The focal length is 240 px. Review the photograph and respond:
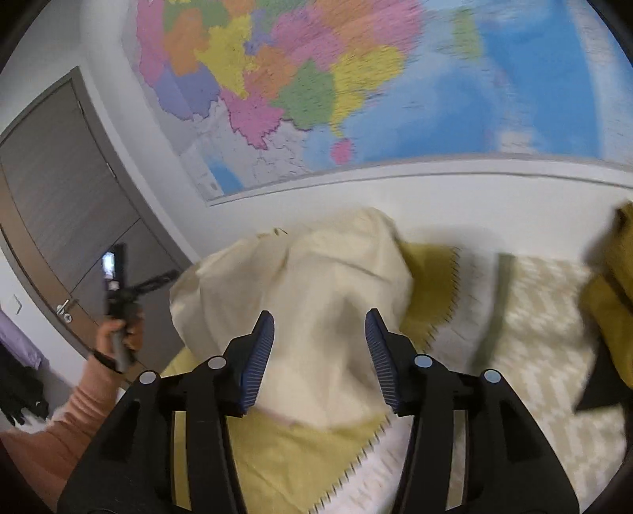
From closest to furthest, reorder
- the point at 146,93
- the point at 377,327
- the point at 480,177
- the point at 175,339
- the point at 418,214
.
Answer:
the point at 377,327, the point at 480,177, the point at 418,214, the point at 146,93, the point at 175,339

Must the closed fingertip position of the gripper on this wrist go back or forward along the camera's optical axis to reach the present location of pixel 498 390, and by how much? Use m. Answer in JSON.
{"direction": "back", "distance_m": 0.075}

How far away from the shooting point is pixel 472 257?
24.0cm

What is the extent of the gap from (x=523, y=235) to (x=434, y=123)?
142mm

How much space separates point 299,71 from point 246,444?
1.372 feet

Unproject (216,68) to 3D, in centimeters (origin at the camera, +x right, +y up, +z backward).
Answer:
(-14.7, 27.2, -24.5)

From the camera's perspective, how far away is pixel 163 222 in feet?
3.528

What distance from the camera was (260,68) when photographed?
21.7 cm

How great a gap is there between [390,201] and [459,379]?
0.755 ft

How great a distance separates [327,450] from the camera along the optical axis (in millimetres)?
183

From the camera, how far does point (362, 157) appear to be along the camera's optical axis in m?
0.246

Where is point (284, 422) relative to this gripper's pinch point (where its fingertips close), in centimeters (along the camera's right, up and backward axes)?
(-3.9, -14.4, -9.3)

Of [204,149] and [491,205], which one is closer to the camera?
[491,205]

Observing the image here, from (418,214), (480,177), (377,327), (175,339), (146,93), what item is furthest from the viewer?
(175,339)

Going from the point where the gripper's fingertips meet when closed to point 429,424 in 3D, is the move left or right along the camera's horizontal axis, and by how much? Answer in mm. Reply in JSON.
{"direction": "right", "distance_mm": 29}

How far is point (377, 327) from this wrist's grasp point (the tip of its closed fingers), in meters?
0.036

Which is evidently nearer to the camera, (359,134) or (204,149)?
(359,134)

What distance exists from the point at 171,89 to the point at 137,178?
0.853m

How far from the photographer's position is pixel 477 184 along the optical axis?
178mm

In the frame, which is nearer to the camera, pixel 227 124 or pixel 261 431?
pixel 261 431

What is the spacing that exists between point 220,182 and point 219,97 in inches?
8.90

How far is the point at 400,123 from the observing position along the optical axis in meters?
0.188

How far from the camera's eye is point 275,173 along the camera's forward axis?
35.8cm

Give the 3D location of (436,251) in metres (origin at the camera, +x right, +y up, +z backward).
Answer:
(0.141, 0.009, -0.266)

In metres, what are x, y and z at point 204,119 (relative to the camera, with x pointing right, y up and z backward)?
(-0.206, 0.252, -0.352)

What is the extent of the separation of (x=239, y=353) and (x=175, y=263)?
4.375 feet

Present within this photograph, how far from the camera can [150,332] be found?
1087 millimetres
